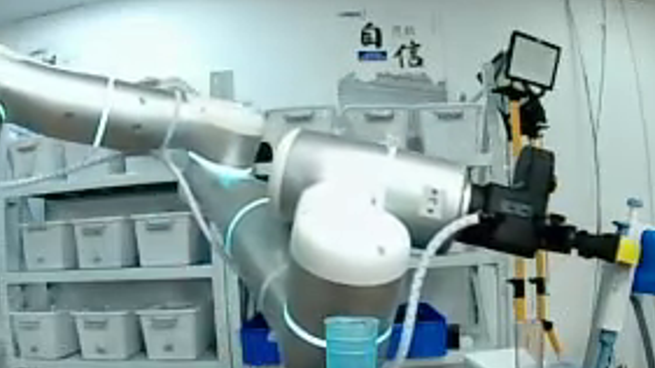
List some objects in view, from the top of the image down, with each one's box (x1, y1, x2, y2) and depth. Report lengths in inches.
white storage bin: [417, 102, 483, 163], 80.8 in
white storage bin: [340, 105, 413, 147], 81.3 in
white box: [133, 212, 205, 266], 80.1 in
white storage bin: [72, 217, 138, 268], 79.6 in
white storage bin: [21, 221, 75, 270], 79.2 in
white storage bin: [138, 300, 214, 359], 79.5 in
white box: [72, 310, 142, 359], 78.4 in
white storage bin: [12, 312, 77, 359], 76.5 in

